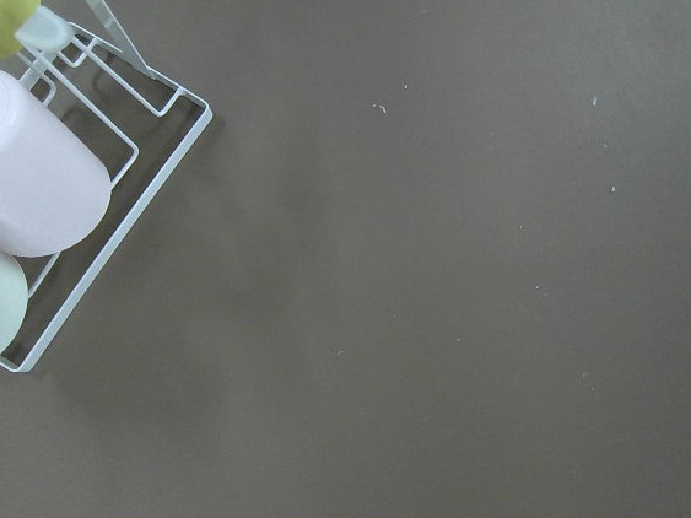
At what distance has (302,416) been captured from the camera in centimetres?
38.7

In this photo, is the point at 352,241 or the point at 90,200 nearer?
the point at 90,200

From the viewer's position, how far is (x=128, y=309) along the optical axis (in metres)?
0.401

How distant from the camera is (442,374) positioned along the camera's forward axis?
15.47 inches

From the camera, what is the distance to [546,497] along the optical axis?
0.378 metres

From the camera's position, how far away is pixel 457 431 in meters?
0.386

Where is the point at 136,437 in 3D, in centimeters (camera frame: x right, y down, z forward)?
(-13.9, 11.9, 38.5)

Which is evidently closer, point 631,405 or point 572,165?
point 631,405

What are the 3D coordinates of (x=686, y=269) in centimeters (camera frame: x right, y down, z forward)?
(24.8, 0.8, 40.8)

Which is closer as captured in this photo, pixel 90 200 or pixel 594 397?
pixel 90 200

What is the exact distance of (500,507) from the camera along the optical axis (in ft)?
1.236

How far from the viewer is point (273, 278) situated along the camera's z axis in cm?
40.6

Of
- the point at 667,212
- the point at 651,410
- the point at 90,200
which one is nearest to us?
the point at 90,200

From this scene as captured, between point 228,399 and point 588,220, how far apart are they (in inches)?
11.28

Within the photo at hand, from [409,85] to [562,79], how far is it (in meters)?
0.119

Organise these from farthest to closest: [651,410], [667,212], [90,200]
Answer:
[667,212], [651,410], [90,200]

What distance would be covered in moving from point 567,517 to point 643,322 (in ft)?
0.474

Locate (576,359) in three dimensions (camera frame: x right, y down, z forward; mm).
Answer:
(161, 70, 395)

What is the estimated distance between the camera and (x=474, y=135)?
1.400 ft

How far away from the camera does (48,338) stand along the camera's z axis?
0.395m

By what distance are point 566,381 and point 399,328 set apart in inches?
4.77

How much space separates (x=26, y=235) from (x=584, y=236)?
358 millimetres

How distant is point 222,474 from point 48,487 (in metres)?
0.114
